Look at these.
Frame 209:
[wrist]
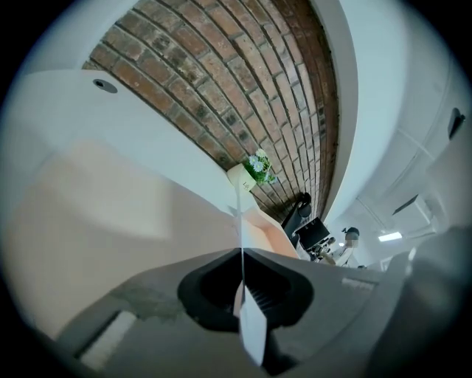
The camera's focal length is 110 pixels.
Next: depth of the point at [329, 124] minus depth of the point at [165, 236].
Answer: 366 mm
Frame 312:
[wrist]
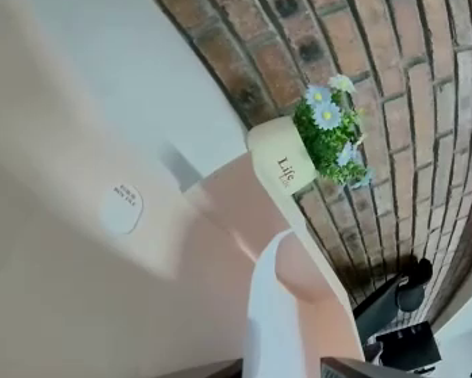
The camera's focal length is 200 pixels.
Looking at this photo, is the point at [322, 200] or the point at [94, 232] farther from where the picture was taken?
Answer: the point at [322, 200]
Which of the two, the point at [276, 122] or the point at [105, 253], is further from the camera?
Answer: the point at [276, 122]
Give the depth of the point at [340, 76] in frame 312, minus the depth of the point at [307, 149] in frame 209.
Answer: -318 mm
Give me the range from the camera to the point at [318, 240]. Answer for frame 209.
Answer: 1394 mm
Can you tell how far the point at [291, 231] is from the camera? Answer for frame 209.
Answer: 955 mm
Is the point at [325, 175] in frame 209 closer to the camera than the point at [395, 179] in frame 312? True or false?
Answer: false
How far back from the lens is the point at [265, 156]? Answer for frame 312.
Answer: 304 mm
